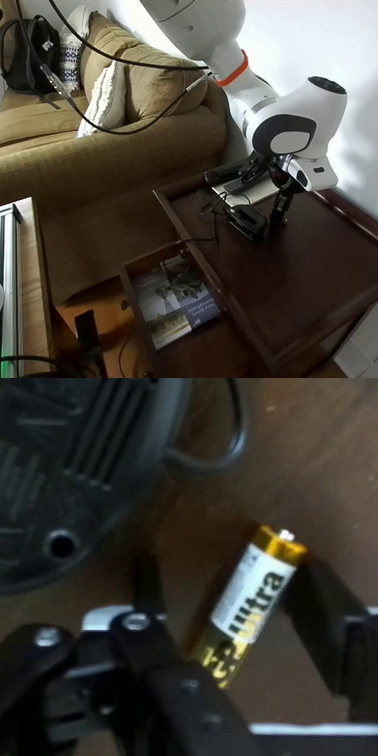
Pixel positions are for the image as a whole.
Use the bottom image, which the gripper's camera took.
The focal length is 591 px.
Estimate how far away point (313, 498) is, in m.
0.165
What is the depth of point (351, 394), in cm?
15.8
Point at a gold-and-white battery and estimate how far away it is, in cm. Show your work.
Position in the image: (247, 594)
Opposite edges: (224, 592), (268, 617)
Size in pixels = √((268 - 224)² + (617 - 592)²) = 51 px
Real size ≈ 1.4 cm
Distance = focal length × real size / size in pixels = 591 × 1.4 / 51 = 16.2 cm
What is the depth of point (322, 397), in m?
0.159
